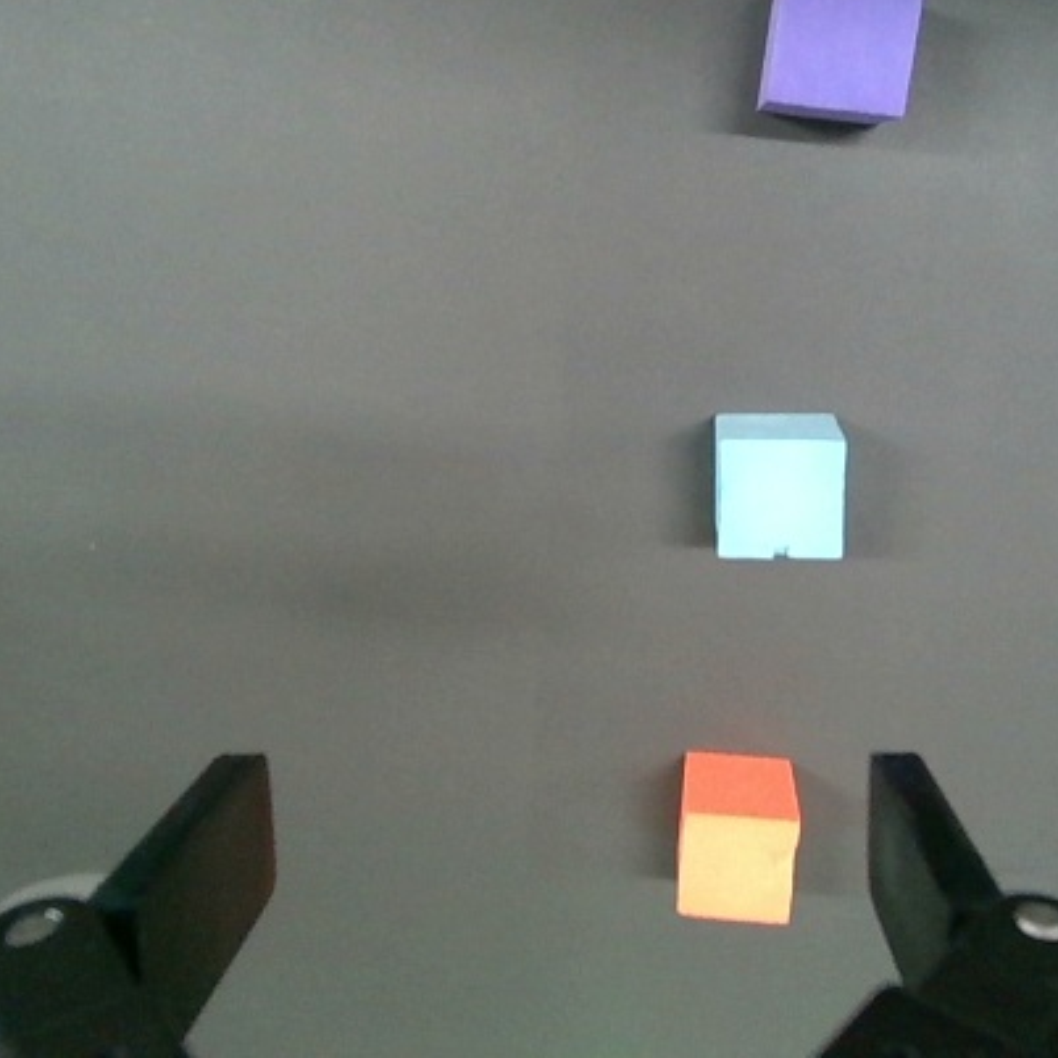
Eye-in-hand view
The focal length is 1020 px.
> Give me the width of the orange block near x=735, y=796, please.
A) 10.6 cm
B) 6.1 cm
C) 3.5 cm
B
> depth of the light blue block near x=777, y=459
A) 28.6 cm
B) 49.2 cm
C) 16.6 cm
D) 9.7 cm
B
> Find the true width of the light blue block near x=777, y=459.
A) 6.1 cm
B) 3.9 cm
A
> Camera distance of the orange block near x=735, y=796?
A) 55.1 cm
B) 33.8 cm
A
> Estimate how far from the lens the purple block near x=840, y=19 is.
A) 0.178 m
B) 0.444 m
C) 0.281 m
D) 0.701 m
B
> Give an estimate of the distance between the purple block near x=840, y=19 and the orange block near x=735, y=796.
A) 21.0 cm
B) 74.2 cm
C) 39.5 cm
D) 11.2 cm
C
